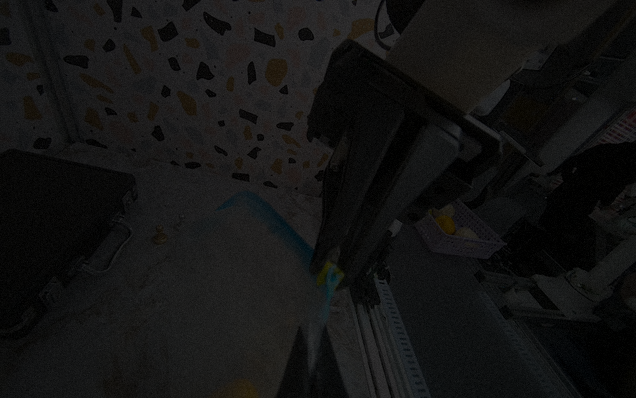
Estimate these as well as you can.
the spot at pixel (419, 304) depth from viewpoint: 57 centimeters.
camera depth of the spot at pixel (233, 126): 65 centimeters.
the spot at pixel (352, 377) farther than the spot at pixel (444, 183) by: 26 centimeters.
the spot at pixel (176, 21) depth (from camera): 50 centimeters.
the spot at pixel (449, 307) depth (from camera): 60 centimeters.
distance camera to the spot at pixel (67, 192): 39 centimeters.
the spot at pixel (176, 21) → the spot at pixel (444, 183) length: 66 centimeters.
